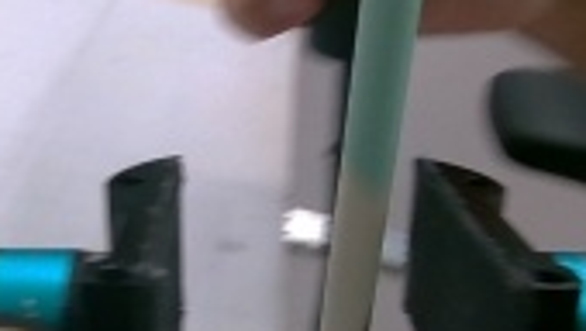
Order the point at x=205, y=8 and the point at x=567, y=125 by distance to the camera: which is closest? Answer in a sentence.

Weighing the point at x=205, y=8 against the point at x=567, y=125 for camera distance, the nearer is the point at x=567, y=125.

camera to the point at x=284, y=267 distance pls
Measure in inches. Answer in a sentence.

The estimated depth of the point at x=284, y=267 from the camera is 12.1 in.

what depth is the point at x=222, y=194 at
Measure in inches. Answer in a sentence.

The depth at the point at x=222, y=194 is 13.3 in.

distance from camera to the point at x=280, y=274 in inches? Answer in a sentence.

The camera is separated from the point at x=280, y=274 by 12.0 in.

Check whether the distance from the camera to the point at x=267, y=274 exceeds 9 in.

yes

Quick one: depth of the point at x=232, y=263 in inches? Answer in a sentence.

The range from the camera to the point at x=232, y=263 is 11.9 in.

